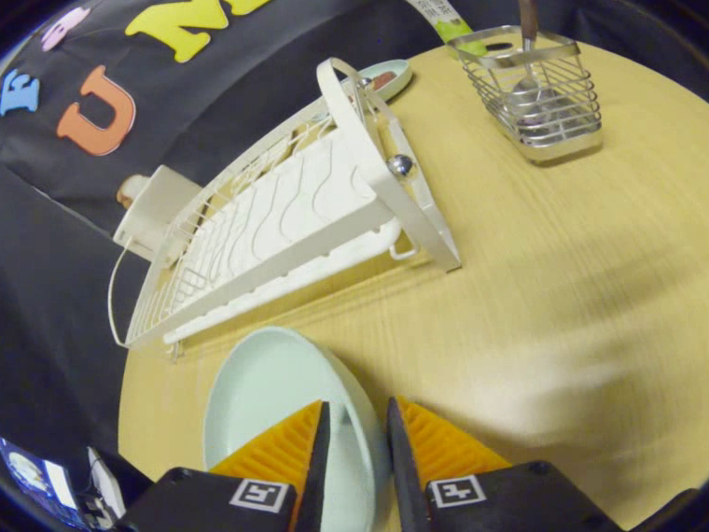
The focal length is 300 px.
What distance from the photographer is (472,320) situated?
14.3 centimetres

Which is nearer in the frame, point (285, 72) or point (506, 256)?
point (506, 256)

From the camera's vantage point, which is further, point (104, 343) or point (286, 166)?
point (104, 343)

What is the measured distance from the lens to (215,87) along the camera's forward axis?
558 mm

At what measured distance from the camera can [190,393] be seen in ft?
0.935

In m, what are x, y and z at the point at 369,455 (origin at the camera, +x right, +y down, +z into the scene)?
(0.005, 0.078, 0.087)

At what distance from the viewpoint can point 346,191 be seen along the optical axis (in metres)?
0.276

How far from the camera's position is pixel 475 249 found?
0.168 m

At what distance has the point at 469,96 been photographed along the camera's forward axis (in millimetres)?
287

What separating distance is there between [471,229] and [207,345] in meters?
0.305

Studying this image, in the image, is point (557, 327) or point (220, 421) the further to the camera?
point (220, 421)

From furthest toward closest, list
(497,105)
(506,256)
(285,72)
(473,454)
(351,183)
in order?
(285,72) > (351,183) > (497,105) > (506,256) > (473,454)

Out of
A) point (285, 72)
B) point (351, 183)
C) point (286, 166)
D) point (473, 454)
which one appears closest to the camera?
point (473, 454)

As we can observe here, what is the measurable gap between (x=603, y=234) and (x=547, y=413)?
0.111 metres

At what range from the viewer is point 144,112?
1.804 ft

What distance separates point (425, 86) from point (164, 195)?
548 millimetres

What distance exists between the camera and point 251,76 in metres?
0.554

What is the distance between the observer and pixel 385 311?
0.587 feet

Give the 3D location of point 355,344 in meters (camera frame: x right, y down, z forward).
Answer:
(0.001, 0.055, 0.177)

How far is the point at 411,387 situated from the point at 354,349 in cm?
4.8

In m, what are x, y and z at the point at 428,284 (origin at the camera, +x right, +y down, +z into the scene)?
(0.043, 0.012, 0.172)

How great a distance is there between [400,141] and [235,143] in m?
0.638

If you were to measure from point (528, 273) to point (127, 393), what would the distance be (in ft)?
2.552
